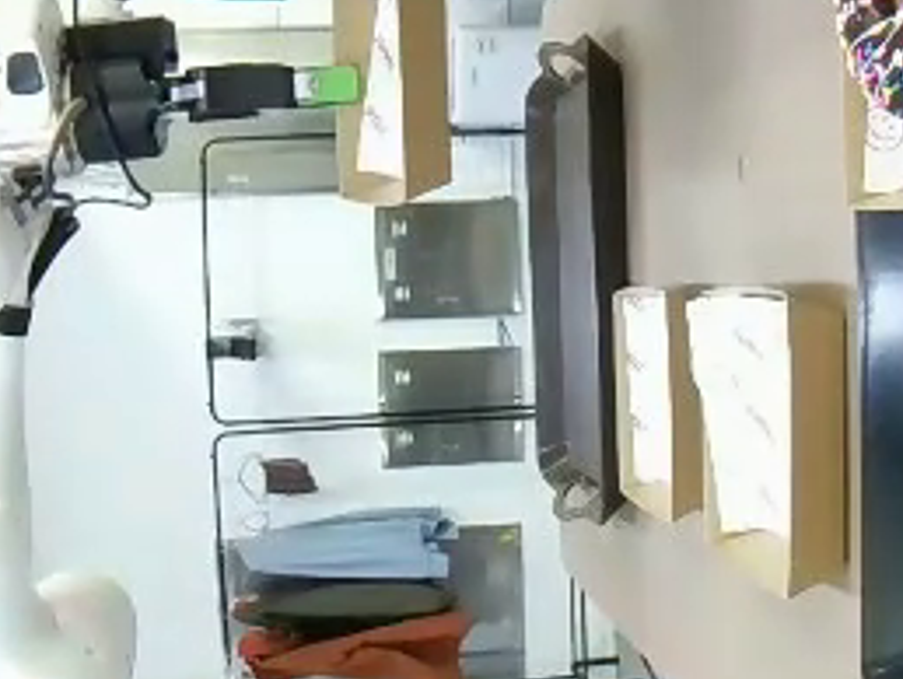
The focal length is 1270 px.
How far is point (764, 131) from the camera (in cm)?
65.7
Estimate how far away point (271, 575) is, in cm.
445.4
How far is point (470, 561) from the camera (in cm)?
467.8
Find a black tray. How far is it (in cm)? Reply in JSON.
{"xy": [596, 257], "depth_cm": 98.3}
